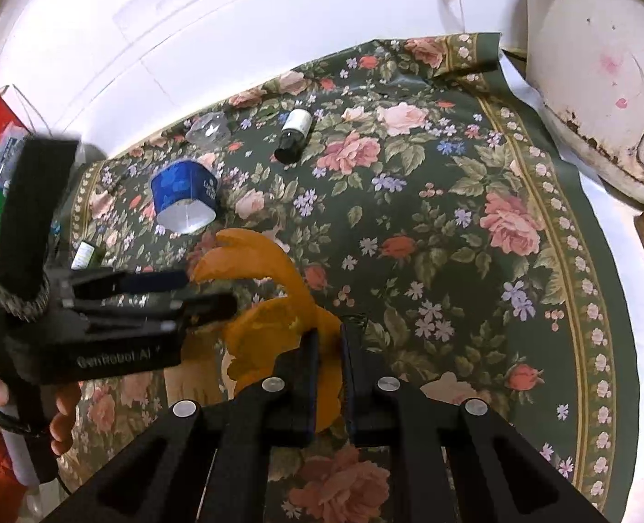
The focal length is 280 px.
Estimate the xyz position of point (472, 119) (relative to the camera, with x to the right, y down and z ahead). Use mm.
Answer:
(151, -144, 230)

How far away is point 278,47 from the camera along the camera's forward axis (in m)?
0.280

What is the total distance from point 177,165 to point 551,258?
31.9cm

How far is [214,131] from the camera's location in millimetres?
325

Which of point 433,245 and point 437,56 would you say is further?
point 437,56

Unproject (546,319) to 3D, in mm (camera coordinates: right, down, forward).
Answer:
(142, 37, 135)

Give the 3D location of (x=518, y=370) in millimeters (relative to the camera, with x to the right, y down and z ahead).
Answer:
(116, 65, 128)

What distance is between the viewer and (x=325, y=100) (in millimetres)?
318

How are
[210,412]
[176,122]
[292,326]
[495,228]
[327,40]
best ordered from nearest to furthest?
[210,412] → [292,326] → [495,228] → [327,40] → [176,122]

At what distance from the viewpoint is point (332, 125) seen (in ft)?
0.935

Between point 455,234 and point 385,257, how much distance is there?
53 millimetres

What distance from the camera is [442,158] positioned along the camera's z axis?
0.218m

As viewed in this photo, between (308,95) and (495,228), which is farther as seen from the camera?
(308,95)

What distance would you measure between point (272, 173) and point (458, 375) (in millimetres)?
242

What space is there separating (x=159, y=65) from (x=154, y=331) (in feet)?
1.325

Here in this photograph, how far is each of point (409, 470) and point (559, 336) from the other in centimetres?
15.6

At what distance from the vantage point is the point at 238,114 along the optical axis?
1.157ft

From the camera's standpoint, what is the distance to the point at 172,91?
0.333 metres

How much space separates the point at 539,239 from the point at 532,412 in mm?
119

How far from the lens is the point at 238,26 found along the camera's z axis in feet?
0.823

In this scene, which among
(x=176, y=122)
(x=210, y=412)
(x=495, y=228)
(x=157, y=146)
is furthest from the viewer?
(x=157, y=146)

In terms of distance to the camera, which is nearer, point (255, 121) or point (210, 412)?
point (210, 412)

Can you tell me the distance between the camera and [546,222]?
0.161 metres
